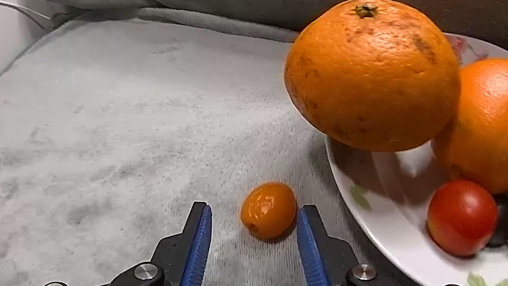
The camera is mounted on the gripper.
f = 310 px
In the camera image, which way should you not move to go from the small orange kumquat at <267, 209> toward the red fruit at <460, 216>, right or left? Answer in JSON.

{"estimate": "left"}

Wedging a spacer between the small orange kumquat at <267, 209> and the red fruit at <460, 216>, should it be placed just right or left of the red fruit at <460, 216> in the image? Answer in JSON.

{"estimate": "left"}

